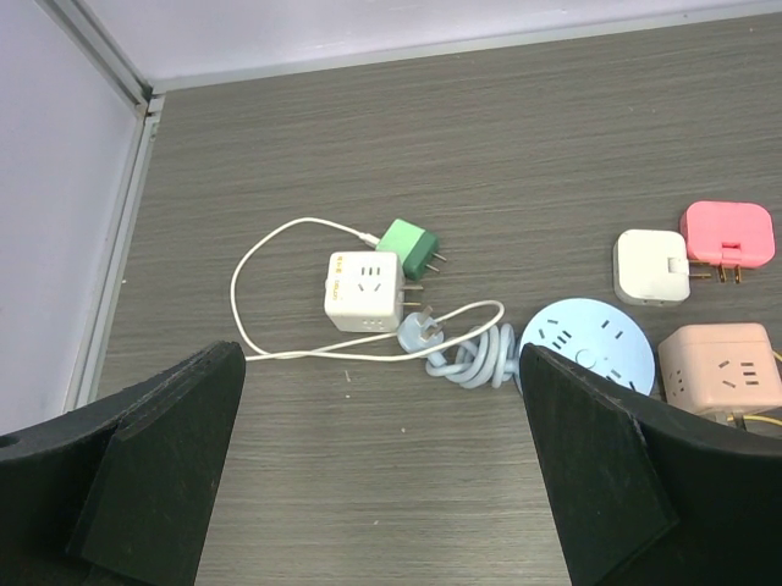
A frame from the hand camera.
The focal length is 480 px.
If this photo were mirrored horizontally, would the pink adapter at pixel (728, 235) appear to the left or right of the round blue socket?
=> left
If the robot visits the pink adapter at pixel (728, 235) first and then the round blue socket, which way does it travel between them, right or left?
=> left
Which of the pink adapter at pixel (728, 235) or the round blue socket would a wiper moving downward from the image's top border reach sooner?
=> the pink adapter
